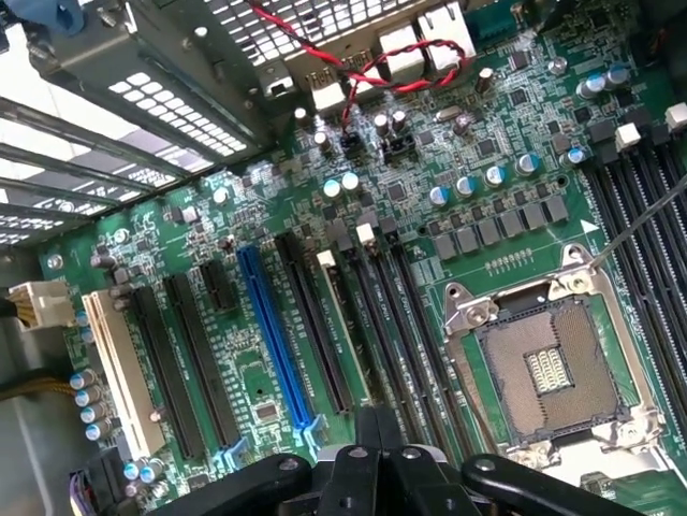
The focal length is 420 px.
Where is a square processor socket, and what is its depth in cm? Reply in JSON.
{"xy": [547, 366], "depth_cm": 19.4}
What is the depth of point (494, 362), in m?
0.195
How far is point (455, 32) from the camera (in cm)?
16.9
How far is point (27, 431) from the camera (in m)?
0.199
